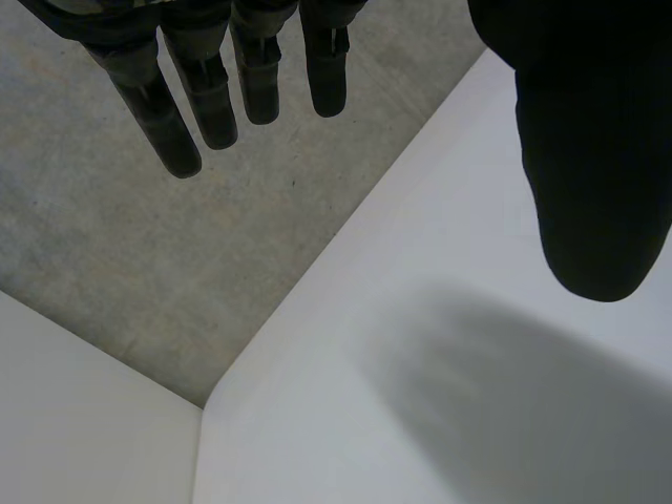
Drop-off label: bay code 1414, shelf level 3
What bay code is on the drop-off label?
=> Bay code 1414
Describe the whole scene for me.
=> Dark robot fingers reach in from the top of the view, with a thicker dark digit on the right. Beyond them is a mottled grey surface that looks like concrete, meeting smooth white surfaces that come together at a corner. A soft shadow falls across the white surface at the lower right.
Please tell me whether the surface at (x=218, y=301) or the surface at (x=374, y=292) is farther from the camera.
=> surface at (x=218, y=301)
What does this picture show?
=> It shows a dark robotic hand in front of plain white surfaces and a mottled grey, concrete-like surface.
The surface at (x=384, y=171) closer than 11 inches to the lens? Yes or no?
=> no
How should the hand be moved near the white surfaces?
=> Move it slowly and keep the fingertips from scraping them.
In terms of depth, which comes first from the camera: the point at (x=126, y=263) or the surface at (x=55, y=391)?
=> surface at (x=55, y=391)
